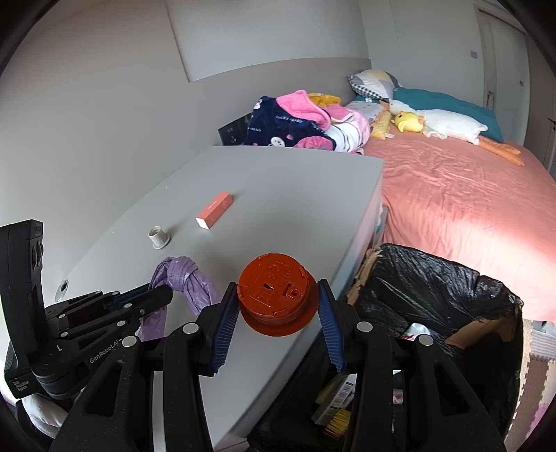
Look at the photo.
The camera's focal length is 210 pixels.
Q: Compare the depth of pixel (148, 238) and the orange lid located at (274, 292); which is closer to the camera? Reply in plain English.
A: Between pixel (148, 238) and the orange lid located at (274, 292), the lens is nearest to the orange lid located at (274, 292).
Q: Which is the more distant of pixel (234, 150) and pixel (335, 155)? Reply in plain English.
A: Of pixel (234, 150) and pixel (335, 155), the more remote from the camera is pixel (234, 150).
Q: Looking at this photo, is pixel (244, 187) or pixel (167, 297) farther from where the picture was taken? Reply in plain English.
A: Between pixel (244, 187) and pixel (167, 297), the greater distance from the camera belongs to pixel (244, 187).
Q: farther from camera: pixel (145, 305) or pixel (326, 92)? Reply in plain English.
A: When pixel (145, 305) and pixel (326, 92) are compared by camera distance, the farther is pixel (326, 92).
